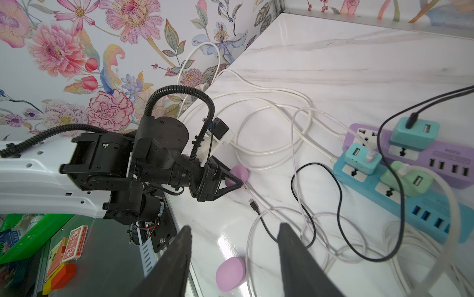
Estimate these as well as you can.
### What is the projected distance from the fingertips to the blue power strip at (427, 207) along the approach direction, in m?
0.106 meters

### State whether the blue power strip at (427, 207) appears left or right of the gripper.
Right

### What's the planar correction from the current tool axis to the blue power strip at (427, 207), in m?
Right by 0.267 meters, down by 0.088 meters

